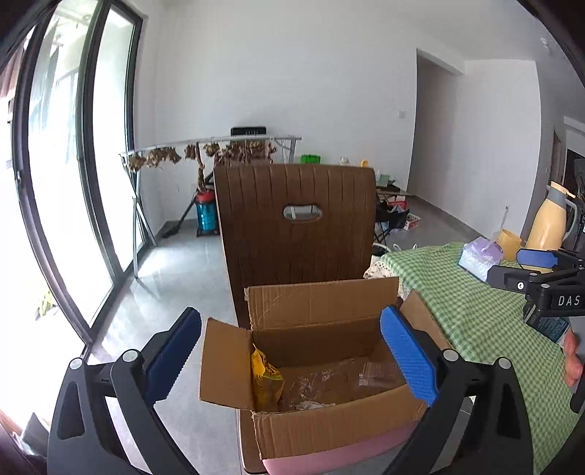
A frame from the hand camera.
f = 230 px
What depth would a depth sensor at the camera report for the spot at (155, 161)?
116.8 cm
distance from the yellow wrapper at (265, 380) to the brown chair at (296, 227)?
33.9 cm
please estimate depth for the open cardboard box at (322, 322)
39.9 cm
